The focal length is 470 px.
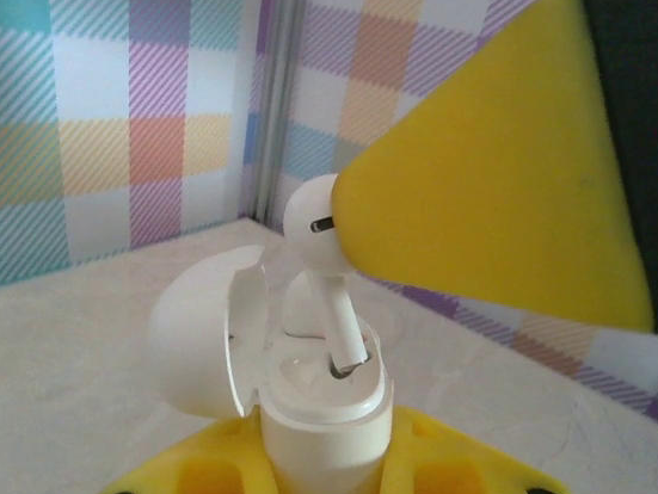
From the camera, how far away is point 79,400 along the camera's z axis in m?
0.381

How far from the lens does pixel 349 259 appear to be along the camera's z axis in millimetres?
68

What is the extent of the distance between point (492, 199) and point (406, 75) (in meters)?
0.653

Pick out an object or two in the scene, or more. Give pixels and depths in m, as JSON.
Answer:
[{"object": "white earbud", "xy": [314, 232], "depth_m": 0.069}, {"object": "charging case", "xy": [320, 440], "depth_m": 0.062}]

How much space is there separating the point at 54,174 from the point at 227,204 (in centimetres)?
29.8

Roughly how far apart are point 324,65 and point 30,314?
521 millimetres

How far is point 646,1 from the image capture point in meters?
0.040

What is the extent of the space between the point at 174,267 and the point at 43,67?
0.262 meters

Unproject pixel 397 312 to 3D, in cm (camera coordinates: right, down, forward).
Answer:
(8.9, 8.5, 61.1)

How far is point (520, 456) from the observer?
417 millimetres

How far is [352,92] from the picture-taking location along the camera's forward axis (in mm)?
707

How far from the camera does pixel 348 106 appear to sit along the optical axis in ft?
2.351

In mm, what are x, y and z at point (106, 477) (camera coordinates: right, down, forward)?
(-158, 164, 323)

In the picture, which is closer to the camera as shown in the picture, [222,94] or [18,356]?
[18,356]

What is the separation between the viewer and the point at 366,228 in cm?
6.4

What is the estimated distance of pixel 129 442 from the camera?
0.354m

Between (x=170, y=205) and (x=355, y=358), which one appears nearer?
(x=355, y=358)

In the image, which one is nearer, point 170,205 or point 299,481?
point 299,481
